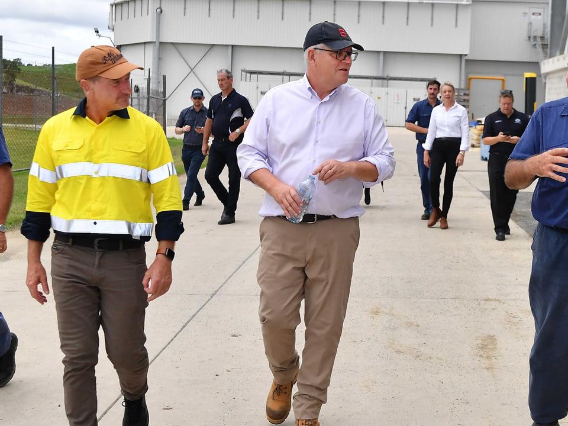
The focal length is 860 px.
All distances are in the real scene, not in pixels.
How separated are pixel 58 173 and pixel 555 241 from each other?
2468 millimetres

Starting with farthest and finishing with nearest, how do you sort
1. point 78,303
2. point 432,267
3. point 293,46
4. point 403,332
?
1. point 293,46
2. point 432,267
3. point 403,332
4. point 78,303

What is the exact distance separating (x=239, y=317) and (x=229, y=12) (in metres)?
46.5

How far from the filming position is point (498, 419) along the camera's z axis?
15.8 ft

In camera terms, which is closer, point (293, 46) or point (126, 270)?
point (126, 270)

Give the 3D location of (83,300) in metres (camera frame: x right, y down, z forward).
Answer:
(-0.95, 0.42, 4.09)

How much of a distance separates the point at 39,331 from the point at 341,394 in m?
2.54

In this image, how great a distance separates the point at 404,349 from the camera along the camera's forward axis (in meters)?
6.14

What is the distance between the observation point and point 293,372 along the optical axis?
15.8 feet

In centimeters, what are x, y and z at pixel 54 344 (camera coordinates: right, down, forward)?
(-165, 94, 619)

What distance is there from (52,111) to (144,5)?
3662 centimetres

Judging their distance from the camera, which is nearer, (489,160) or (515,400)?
(515,400)

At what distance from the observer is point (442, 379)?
18.0ft

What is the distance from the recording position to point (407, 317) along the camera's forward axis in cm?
705

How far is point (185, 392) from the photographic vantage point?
522 cm

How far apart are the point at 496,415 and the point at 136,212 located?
2.37m

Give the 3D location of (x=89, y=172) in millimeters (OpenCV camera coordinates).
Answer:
(-908, -189, 4017)

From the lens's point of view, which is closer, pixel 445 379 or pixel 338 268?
pixel 338 268

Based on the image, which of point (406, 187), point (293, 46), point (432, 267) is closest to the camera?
point (432, 267)

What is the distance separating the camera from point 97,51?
4.04 m

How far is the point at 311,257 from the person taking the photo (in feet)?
15.0

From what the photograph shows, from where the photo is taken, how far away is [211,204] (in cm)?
1424

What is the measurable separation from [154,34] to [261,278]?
49151 millimetres
